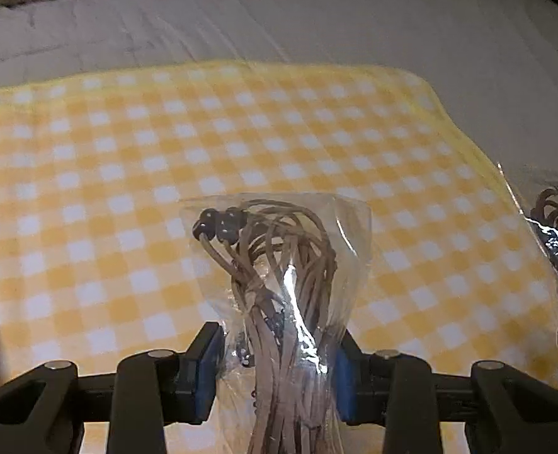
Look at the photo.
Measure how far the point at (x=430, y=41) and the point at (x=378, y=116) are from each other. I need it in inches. About 11.7 in.
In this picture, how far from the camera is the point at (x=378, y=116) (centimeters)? About 51.8 cm.
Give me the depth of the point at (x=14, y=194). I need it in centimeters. About 34.8 cm.
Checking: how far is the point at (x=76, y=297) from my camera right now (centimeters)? About 29.7 cm.
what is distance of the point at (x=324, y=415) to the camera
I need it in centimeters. About 12.4 cm.
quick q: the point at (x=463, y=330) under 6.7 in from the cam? No.
